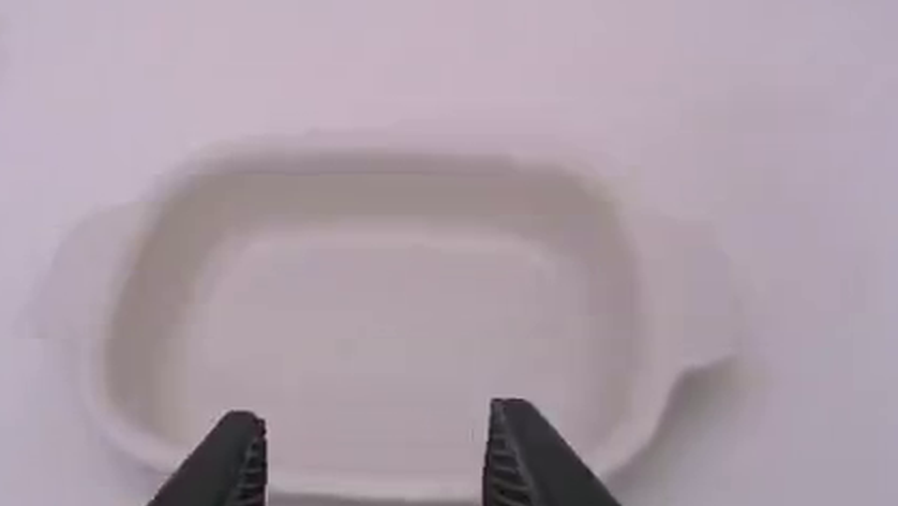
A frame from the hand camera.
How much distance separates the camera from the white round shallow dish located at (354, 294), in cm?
The camera is 33.4 centimetres from the white round shallow dish located at (354, 294).
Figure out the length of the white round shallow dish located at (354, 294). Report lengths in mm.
I'd put the white round shallow dish located at (354, 294) at 220 millimetres.
